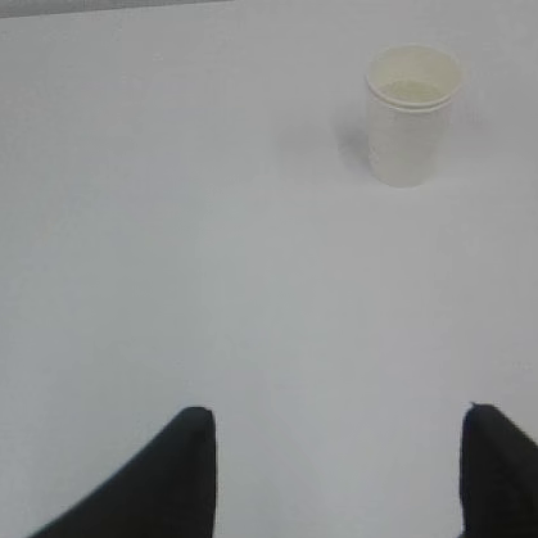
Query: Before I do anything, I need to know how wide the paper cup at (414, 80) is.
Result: approx. 5.8 centimetres
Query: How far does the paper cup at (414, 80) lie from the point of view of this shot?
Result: approx. 47.4 centimetres
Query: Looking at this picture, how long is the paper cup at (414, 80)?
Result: approx. 10.1 centimetres
